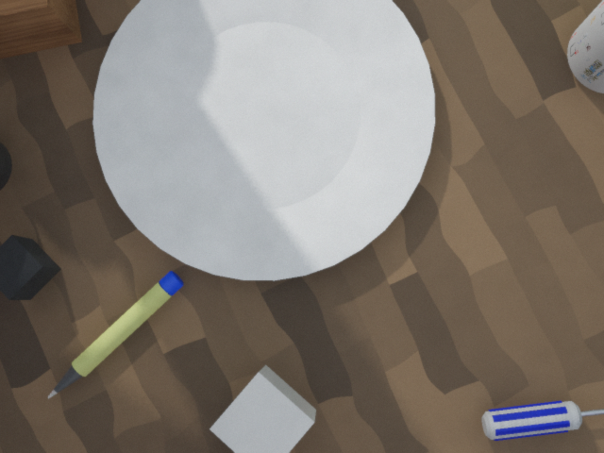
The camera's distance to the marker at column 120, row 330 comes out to 47.2 cm.
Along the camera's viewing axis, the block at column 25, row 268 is 46.2 cm out.
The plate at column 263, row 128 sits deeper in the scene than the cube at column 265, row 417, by 6.8 cm.
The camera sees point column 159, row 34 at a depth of 49.9 cm.
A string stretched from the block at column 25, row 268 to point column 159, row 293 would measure 9.5 cm.
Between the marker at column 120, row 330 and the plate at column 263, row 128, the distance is 18.2 cm.
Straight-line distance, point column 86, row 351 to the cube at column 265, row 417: 14.4 cm.
